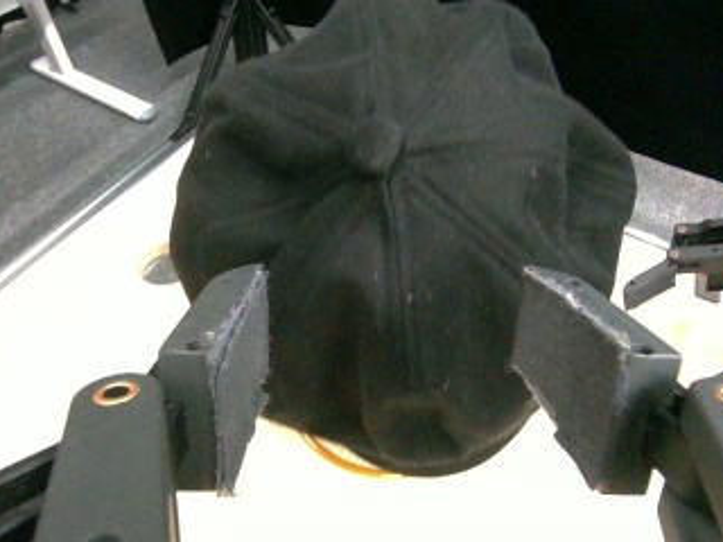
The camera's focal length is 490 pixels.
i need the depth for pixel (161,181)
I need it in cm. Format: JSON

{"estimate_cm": 48.4}

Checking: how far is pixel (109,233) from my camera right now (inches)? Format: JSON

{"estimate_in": 17.4}

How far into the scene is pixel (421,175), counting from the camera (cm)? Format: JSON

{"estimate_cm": 15.9}

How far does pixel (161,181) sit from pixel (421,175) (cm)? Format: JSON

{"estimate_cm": 39.7}

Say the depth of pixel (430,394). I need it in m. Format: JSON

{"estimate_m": 0.175}

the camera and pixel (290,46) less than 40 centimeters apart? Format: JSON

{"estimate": true}

